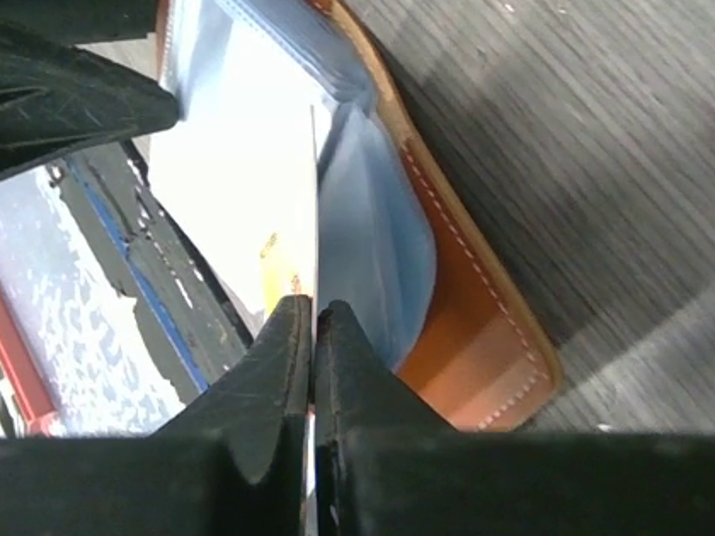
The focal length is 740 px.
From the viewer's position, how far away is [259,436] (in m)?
0.08

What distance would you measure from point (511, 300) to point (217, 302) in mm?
164

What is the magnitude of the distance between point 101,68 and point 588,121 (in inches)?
4.80

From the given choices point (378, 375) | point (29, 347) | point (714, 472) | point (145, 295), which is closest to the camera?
point (714, 472)

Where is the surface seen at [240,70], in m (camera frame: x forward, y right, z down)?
(0.173, -0.028, -0.047)

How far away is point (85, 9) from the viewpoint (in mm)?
210

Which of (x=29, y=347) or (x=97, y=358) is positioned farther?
(x=29, y=347)

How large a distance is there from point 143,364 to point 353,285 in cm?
26.7

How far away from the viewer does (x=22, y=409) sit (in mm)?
690

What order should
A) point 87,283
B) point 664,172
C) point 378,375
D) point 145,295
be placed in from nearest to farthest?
1. point 378,375
2. point 664,172
3. point 145,295
4. point 87,283

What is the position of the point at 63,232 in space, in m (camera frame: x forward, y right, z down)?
(0.431, -0.175, -0.021)

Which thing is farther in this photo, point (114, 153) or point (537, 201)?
point (114, 153)

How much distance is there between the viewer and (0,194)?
548mm

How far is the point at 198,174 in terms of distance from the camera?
20.7 centimetres

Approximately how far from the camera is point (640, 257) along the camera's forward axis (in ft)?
0.44

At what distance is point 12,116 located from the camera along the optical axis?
18.9cm

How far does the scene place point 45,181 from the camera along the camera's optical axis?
1.389 ft

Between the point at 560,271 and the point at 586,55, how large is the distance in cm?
4.4

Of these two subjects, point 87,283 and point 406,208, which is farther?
point 87,283

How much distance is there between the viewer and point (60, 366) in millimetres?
599

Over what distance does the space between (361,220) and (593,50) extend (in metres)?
0.06

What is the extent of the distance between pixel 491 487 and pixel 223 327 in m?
0.27

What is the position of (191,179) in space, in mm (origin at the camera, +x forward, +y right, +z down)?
(212, -49, -26)
